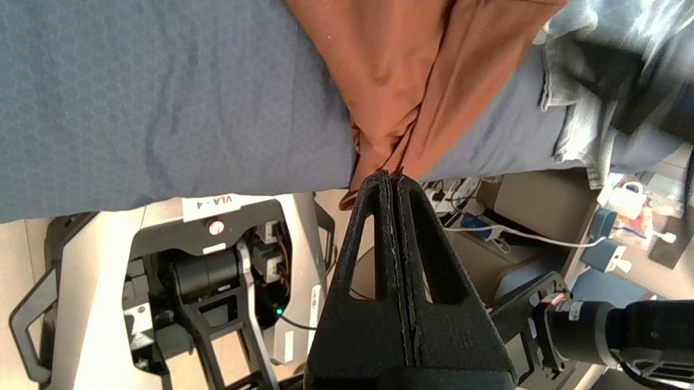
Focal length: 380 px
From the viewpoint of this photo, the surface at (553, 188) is 1298 mm away.
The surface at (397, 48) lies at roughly 271 mm from the camera.
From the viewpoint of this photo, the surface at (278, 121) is 272 mm away.
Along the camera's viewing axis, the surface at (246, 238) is 771 mm out.
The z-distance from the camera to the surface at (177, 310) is 704 mm.
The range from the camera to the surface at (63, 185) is 218 mm.
